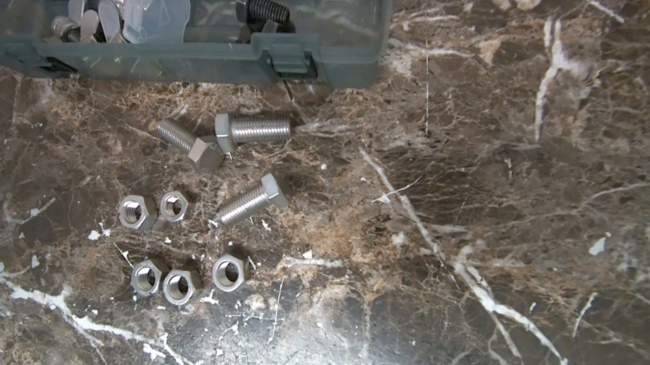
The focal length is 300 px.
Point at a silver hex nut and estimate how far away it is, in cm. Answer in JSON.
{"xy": [137, 208], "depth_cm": 23.4}
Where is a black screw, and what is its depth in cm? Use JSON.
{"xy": [256, 8], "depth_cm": 19.8}
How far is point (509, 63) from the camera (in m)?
0.185
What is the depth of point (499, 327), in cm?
18.3
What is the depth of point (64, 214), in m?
0.246
